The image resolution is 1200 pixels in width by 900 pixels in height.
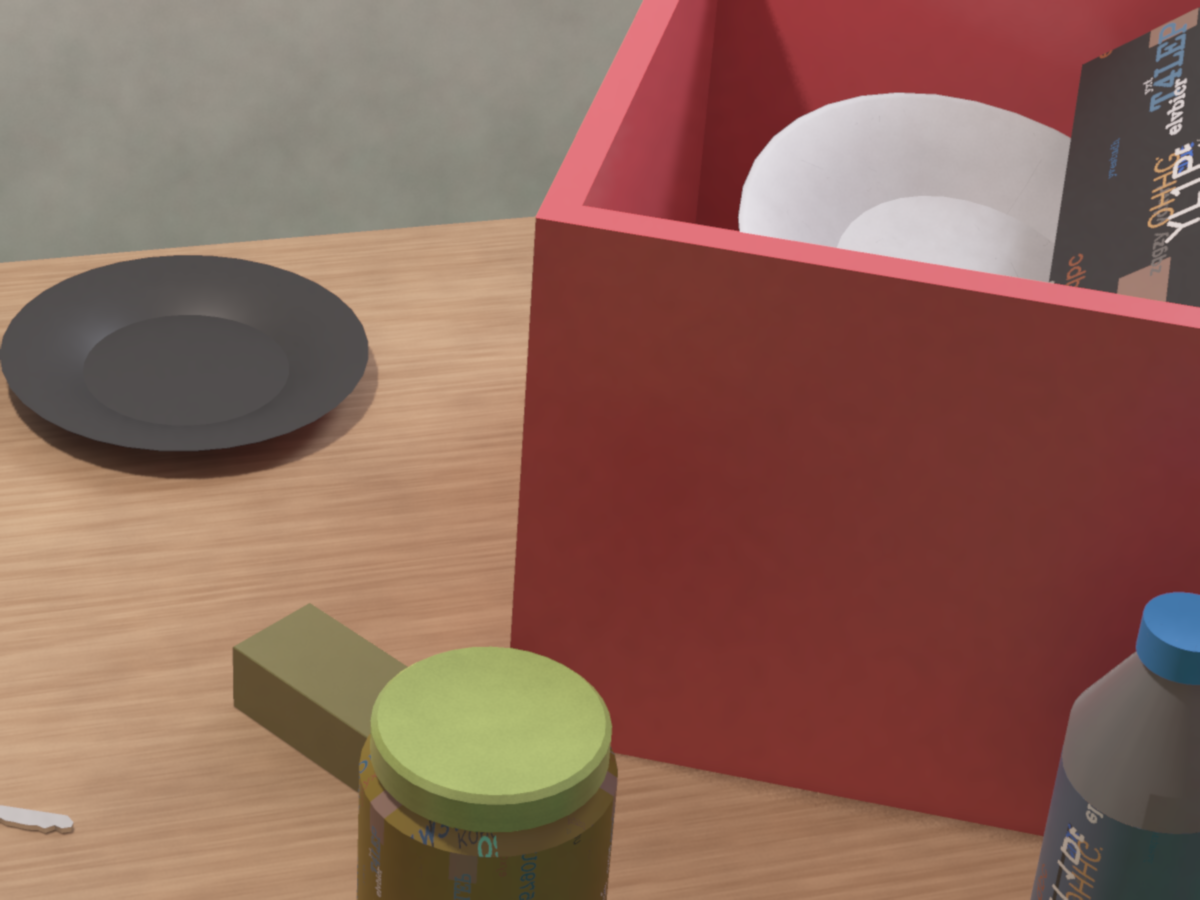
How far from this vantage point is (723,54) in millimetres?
1147

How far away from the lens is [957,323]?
33.99 inches

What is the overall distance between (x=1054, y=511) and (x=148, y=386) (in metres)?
0.446

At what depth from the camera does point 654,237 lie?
87.0cm

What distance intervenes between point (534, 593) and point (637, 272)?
0.465 feet

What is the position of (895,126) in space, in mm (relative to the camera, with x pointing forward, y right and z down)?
(1075, 119, -130)

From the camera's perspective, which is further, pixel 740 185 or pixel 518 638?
pixel 740 185

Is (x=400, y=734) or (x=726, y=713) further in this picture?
(x=726, y=713)

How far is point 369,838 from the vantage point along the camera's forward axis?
825mm

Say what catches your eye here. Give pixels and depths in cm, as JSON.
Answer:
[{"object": "jar", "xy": [486, 782], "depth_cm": 79.8}]

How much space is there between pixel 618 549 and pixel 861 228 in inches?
7.38

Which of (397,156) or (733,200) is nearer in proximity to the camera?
(733,200)

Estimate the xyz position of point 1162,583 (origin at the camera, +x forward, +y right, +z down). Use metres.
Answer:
(0.901, 0.189, 0.045)

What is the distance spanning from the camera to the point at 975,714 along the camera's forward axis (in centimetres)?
94.8

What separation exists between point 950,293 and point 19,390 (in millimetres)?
457

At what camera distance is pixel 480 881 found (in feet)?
2.645

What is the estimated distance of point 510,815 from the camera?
0.796 m

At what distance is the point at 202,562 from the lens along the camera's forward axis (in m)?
1.073
